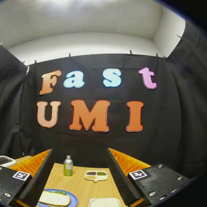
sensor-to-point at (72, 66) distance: 115.6 cm
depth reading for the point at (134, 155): 81.8 cm
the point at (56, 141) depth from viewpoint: 90.3 cm
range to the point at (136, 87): 99.6 cm
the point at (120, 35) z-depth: 150.4 cm
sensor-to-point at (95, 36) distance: 149.5 cm
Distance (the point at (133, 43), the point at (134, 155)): 179.2 cm
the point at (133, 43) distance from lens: 141.6 cm
